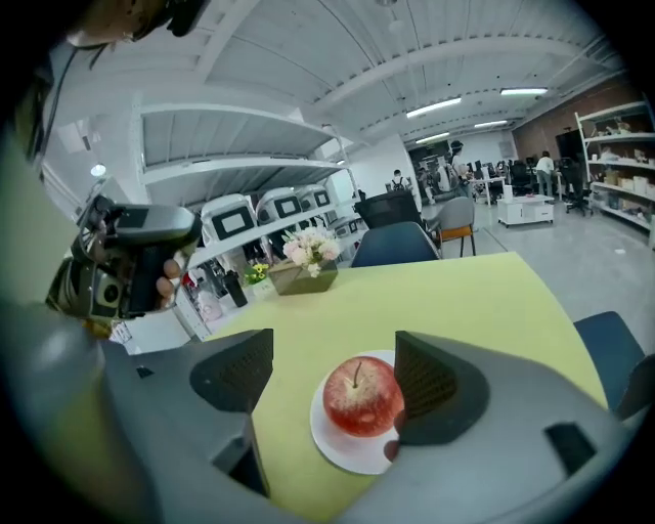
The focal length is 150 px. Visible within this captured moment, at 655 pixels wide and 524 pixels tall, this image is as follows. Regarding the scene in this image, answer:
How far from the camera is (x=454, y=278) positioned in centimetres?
29.7

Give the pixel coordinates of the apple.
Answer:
[361,395]

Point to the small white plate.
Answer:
(346,453)

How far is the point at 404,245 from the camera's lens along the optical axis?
670 mm

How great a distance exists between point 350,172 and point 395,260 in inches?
60.74

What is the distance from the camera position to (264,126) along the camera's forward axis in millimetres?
995

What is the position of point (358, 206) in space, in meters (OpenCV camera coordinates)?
(0.204, -0.394, 1.133)

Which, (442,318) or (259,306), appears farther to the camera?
(259,306)

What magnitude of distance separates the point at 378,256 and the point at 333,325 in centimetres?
49.5

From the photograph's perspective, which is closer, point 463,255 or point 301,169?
point 301,169

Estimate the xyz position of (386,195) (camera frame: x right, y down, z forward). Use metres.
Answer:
(0.354, -0.404, 0.937)

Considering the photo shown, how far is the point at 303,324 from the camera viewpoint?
0.340 meters

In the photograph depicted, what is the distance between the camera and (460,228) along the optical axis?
3.900 feet

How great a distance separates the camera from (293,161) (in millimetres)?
1065

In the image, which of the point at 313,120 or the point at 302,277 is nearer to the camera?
the point at 302,277

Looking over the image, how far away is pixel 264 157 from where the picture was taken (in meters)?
1.485

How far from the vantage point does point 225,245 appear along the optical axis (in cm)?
68.7

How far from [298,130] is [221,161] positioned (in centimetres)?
98.4

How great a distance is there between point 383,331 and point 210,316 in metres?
0.926
